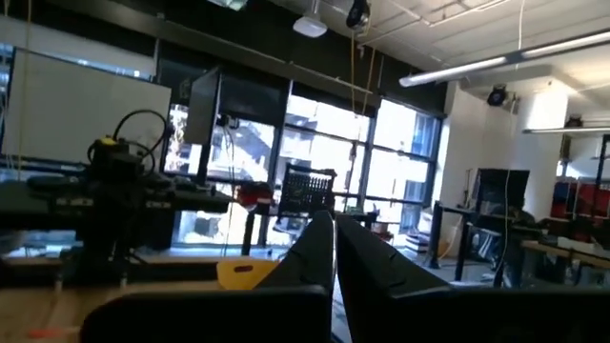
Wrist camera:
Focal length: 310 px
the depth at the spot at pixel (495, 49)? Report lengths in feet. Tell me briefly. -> I'd estimate 14.2 feet.
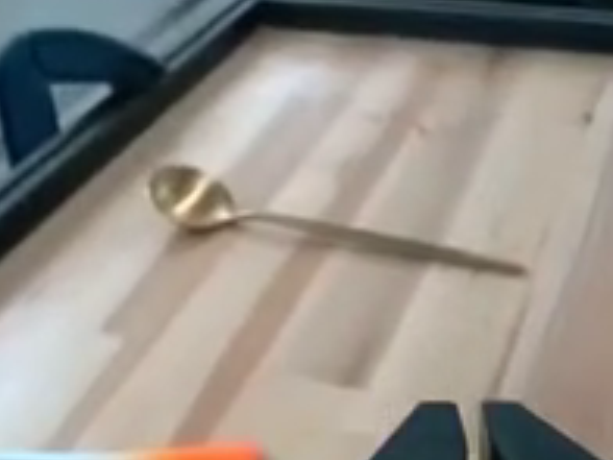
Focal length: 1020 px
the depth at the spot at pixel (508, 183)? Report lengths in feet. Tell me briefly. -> I'd estimate 1.6 feet.
